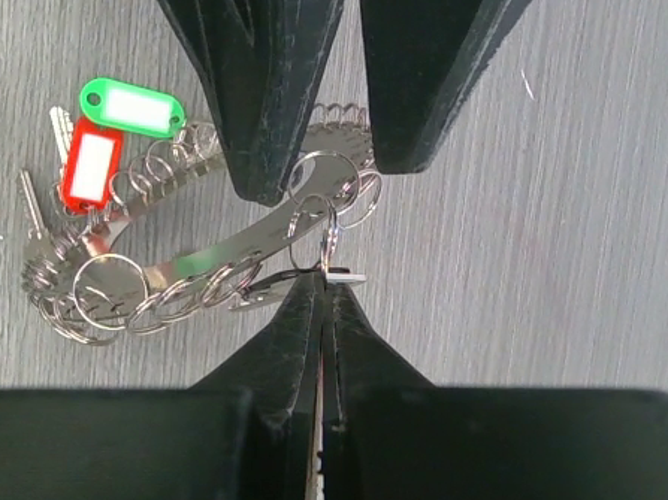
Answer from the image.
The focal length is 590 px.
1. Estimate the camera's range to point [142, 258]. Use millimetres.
292
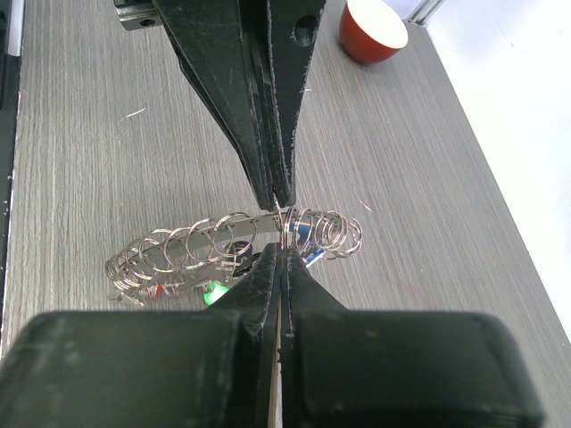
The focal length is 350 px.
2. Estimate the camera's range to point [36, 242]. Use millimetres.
276
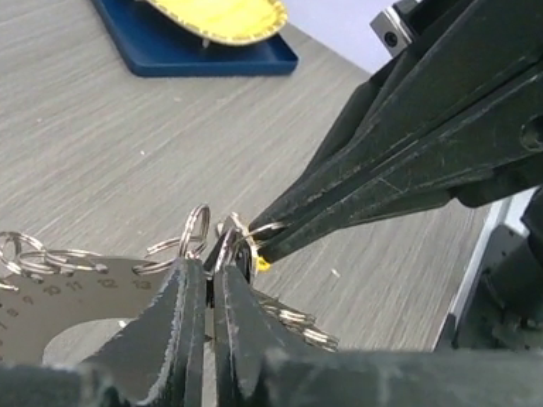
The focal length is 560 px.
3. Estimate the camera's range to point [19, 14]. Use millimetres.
548
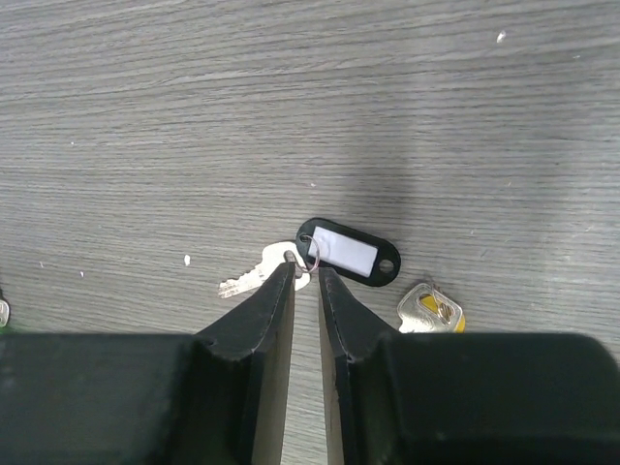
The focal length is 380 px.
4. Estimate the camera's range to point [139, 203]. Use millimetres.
205
